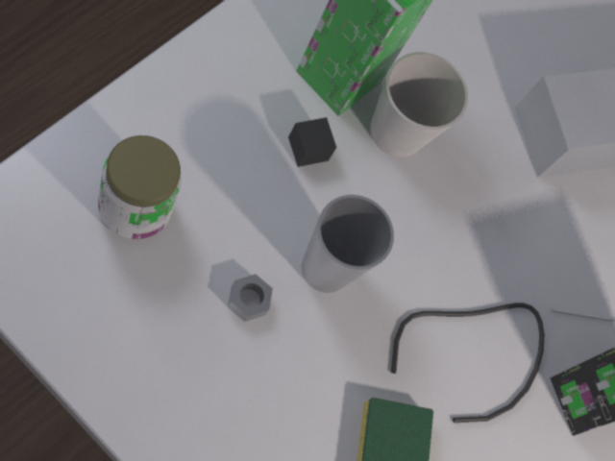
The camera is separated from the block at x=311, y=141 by 1073 millimetres.
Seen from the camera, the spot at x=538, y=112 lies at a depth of 1142 millimetres.
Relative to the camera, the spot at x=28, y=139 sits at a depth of 1862 millimetres.
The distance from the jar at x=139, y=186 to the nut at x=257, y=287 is 164 millimetres.
